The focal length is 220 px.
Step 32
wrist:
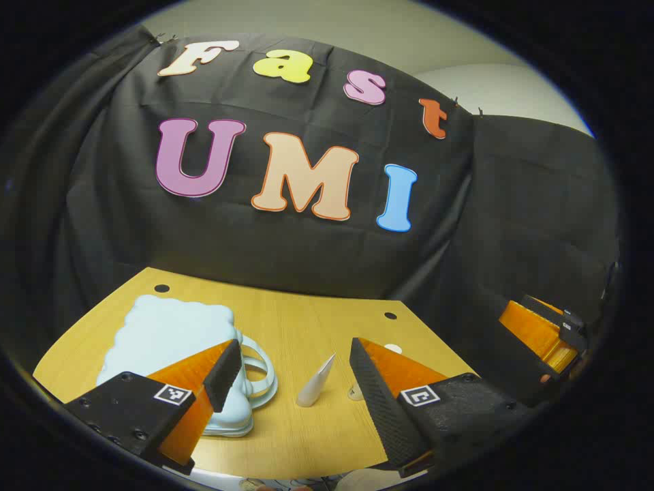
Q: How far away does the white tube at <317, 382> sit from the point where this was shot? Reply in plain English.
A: The range from the camera to the white tube at <317, 382> is 26.7 centimeters.
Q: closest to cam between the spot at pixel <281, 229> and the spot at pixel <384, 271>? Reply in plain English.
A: Checking the spot at pixel <281, 229> against the spot at pixel <384, 271>, the one with less depth is the spot at pixel <281, 229>.
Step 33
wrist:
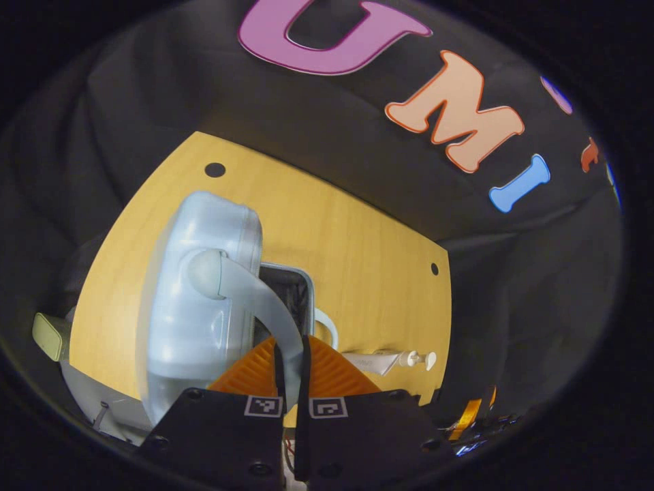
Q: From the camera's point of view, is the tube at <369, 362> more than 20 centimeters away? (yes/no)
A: Yes.
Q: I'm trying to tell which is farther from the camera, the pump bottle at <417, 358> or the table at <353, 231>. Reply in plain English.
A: Of the pump bottle at <417, 358> and the table at <353, 231>, the one with the larger depth is the table.
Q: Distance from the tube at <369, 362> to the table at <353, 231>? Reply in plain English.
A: As the crow flies, the table at <353, 231> to the tube at <369, 362> is 40.6 centimeters.
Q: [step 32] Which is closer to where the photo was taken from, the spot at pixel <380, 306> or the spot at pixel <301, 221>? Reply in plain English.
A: Of the spot at pixel <380, 306> and the spot at pixel <301, 221>, the lower depth value goes to the spot at pixel <301, 221>.
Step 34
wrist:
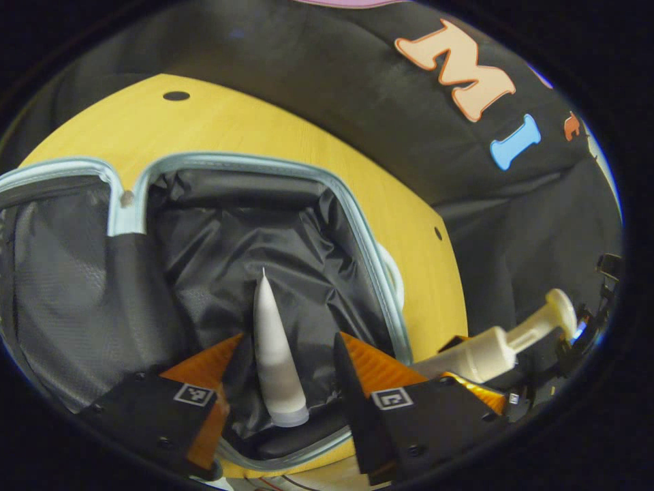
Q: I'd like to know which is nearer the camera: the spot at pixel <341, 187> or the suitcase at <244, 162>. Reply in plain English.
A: Comparing the spot at pixel <341, 187> and the suitcase at <244, 162>, the smaller distance from the camera belongs to the suitcase at <244, 162>.
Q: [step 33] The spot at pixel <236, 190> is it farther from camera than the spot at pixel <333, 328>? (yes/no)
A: Yes.
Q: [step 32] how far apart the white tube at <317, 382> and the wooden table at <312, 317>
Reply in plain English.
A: The wooden table at <312, 317> lies at a distance from the white tube at <317, 382> of about 37.6 centimeters.
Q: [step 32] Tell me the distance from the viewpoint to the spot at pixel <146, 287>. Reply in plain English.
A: Judging by eye, the spot at pixel <146, 287> is 49.1 centimeters from the camera.
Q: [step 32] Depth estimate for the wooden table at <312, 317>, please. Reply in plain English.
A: The wooden table at <312, 317> sits 64.1 centimeters from the camera.
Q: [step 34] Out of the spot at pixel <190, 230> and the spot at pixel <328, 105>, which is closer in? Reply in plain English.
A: When the spot at pixel <190, 230> and the spot at pixel <328, 105> are compared by distance to the camera, the closer is the spot at pixel <190, 230>.
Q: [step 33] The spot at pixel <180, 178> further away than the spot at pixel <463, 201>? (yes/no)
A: No.
